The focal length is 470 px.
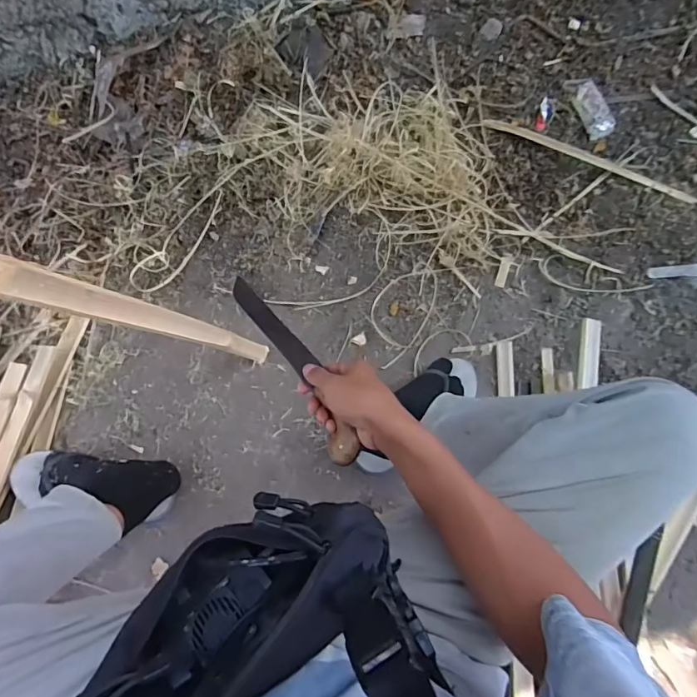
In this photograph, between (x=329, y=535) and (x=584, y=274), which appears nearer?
(x=329, y=535)

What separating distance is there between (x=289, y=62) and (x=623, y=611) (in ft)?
3.470

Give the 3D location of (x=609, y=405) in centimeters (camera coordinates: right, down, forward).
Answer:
(25.3, 5.3, 46.7)

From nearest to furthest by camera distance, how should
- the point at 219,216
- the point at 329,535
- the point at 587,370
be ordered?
the point at 329,535 → the point at 587,370 → the point at 219,216

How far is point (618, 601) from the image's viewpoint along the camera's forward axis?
699 millimetres

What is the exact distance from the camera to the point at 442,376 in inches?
31.88

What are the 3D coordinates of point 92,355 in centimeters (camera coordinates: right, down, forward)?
(-46.5, 1.1, 83.6)

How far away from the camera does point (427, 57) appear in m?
0.898

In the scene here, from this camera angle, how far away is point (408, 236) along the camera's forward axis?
884mm

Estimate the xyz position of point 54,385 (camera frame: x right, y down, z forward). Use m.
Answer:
(-0.518, 0.062, 0.810)

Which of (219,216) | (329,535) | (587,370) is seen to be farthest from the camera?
(219,216)

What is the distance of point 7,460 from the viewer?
751mm

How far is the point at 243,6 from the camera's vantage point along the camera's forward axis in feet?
2.838

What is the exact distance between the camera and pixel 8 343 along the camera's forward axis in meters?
0.825

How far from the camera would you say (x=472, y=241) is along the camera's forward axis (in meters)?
0.872

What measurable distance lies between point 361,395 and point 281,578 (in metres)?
0.180

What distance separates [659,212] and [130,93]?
1.057 meters

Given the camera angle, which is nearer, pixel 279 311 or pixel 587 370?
pixel 587 370

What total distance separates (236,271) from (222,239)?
65 millimetres

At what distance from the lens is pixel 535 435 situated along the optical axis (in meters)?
0.506

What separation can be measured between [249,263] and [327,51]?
45.1 cm

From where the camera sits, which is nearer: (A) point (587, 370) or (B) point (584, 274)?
(A) point (587, 370)

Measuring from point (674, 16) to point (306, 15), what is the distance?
2.538 feet
